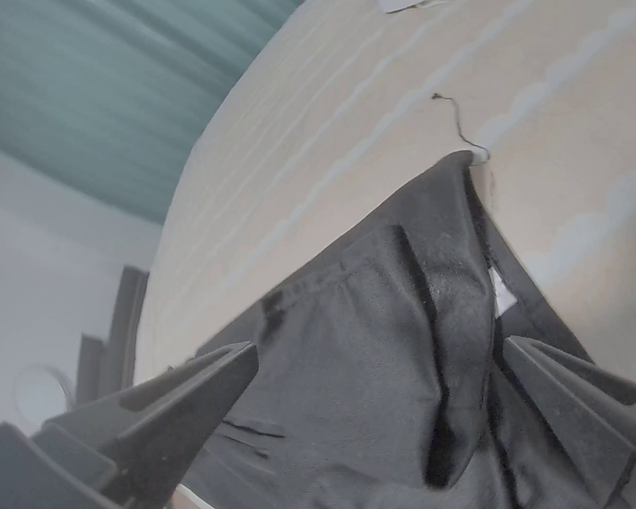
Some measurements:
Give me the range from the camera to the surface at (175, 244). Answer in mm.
749

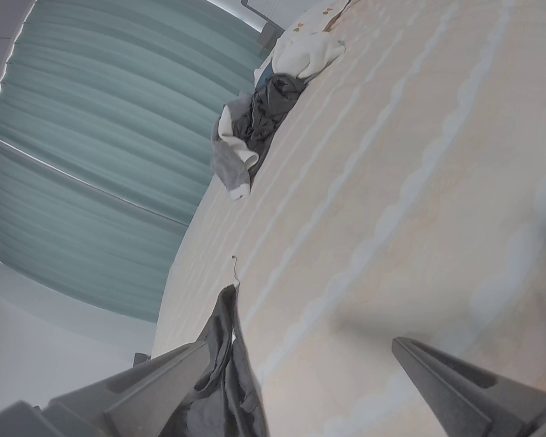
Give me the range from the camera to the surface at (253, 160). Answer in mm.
434

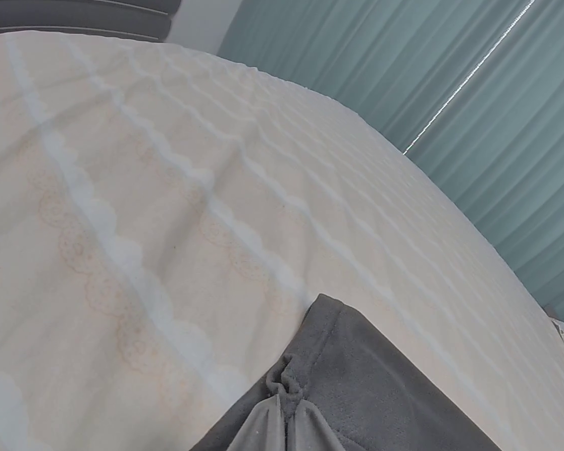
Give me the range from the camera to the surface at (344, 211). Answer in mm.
280

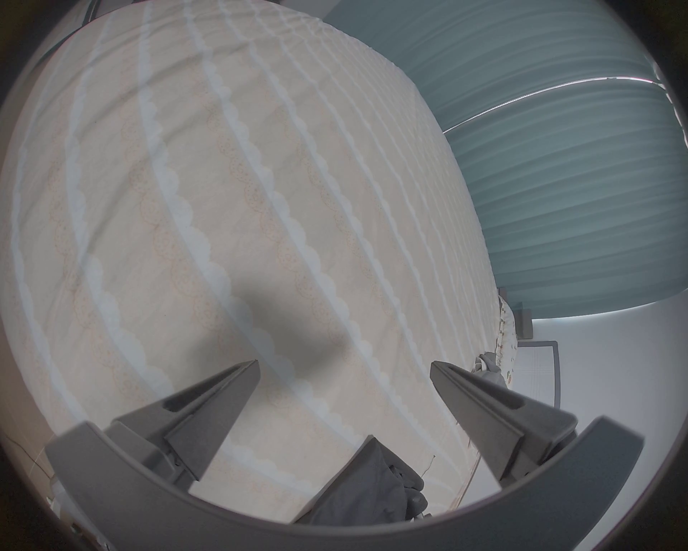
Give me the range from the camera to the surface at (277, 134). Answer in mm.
159

